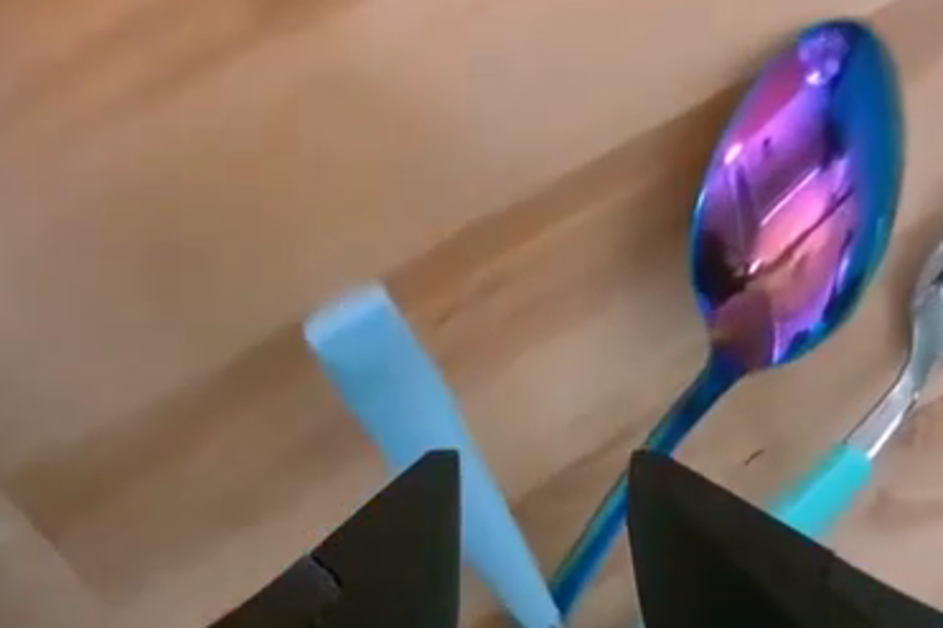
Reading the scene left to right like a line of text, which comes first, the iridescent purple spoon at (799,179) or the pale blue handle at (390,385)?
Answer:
the pale blue handle
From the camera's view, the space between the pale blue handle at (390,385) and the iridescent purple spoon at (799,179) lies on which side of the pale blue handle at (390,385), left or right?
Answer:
right
